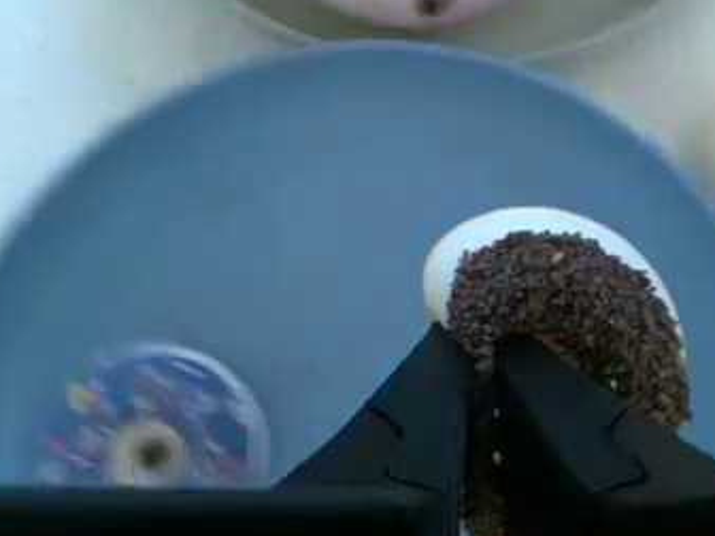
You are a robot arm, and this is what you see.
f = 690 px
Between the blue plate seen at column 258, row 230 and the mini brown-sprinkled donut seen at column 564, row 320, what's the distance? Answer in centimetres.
10.5
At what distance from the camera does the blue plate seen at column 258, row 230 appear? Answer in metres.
0.184
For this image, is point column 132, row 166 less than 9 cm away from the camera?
No.
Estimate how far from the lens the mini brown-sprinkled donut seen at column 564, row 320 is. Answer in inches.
3.8
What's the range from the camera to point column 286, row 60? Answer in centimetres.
17.1
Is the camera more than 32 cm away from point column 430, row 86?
No.
